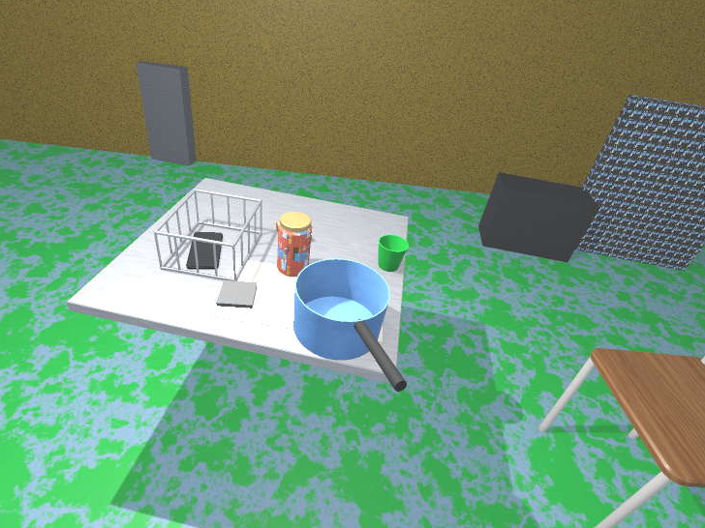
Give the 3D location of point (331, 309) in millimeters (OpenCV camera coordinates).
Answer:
(-50, 108, 940)

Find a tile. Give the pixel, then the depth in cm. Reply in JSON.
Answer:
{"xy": [236, 294], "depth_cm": 92.8}

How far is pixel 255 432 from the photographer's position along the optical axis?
4.777 feet

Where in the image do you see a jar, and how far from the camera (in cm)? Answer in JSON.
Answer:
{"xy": [293, 243], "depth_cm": 95.3}

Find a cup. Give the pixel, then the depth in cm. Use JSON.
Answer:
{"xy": [391, 257], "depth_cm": 105.8}

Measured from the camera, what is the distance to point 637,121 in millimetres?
2314

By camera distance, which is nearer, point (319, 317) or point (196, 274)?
point (319, 317)

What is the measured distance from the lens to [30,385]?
1.47 m

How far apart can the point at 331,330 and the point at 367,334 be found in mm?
80

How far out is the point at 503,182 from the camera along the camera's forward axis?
254.1 centimetres

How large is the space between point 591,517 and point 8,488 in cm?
186.8

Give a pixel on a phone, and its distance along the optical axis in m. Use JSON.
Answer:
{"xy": [204, 250], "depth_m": 1.043}

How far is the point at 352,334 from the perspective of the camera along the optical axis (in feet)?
2.57

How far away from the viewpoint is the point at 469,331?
2.04 meters

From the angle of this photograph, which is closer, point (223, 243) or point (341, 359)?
point (341, 359)

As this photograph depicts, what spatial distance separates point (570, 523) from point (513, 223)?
1675 millimetres

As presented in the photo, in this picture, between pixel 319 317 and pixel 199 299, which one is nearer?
pixel 319 317

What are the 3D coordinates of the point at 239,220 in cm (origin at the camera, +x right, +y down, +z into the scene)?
(-34.2, -13.3, 120.1)

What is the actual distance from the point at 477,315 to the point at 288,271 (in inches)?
56.14

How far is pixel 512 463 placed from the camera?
59.48 inches

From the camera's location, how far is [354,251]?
115.0 centimetres
